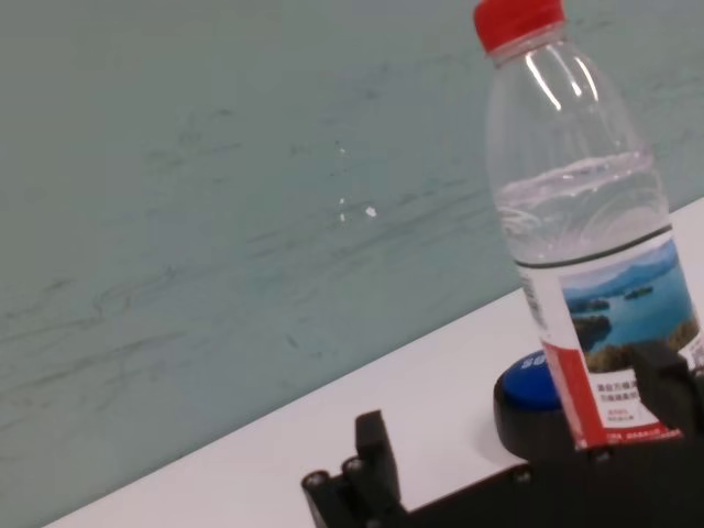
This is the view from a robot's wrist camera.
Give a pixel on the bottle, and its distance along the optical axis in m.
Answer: 583,215, 0.24 metres
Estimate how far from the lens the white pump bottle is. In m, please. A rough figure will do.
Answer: Not visible.
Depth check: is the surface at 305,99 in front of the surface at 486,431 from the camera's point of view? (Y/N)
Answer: N.
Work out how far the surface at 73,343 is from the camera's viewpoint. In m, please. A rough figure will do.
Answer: 0.49 metres.
